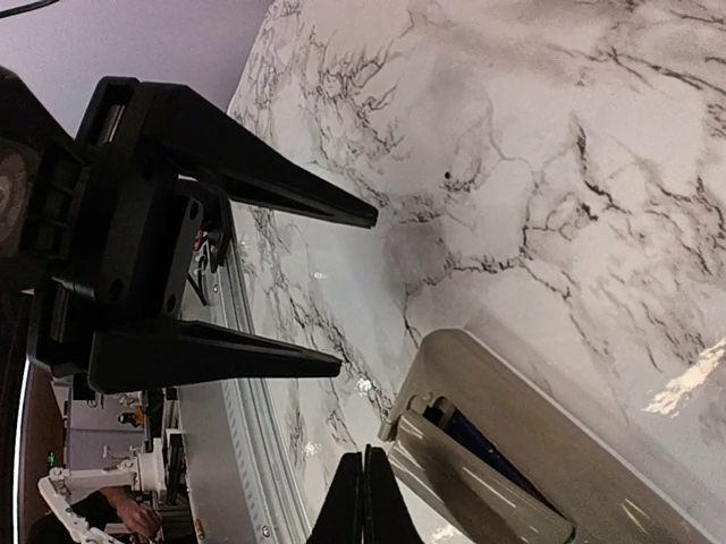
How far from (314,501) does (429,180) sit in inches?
7.59

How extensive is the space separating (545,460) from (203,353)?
0.315 feet

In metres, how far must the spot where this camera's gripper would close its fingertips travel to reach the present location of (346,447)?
0.10

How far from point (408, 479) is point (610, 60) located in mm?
137

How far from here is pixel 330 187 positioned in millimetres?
120

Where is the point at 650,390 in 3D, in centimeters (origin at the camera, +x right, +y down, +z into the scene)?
(7.3, 3.0, 7.4)

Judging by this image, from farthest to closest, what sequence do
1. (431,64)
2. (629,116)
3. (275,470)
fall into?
(275,470) > (431,64) > (629,116)

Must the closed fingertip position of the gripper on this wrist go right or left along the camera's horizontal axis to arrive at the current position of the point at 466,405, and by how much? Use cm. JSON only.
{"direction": "right", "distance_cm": 2.9}

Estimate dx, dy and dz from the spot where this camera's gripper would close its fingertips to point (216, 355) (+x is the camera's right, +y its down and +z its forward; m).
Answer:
(-0.042, -0.026, 0.014)

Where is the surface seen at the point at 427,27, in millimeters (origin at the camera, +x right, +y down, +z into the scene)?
(35, -116, 162)

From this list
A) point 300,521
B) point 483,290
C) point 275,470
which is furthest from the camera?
point 275,470

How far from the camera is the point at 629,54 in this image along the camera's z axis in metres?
0.08

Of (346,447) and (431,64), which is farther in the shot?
(346,447)

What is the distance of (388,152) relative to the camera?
181mm

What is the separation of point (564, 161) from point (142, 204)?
0.432ft

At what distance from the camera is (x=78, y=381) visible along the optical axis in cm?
258.7

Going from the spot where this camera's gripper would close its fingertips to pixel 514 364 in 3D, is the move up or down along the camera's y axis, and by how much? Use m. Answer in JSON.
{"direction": "up", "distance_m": 0.022}

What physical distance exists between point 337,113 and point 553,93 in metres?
0.15

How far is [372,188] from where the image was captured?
0.623 ft

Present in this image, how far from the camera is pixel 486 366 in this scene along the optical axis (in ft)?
0.34

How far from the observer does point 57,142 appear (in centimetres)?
6.7

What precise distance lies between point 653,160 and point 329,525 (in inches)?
4.43

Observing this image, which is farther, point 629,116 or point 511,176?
point 511,176

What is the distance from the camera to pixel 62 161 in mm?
75

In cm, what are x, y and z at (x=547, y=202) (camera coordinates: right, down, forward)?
(5.9, -2.0, 10.8)

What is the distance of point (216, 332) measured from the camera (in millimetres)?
132

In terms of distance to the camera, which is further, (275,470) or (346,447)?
(275,470)
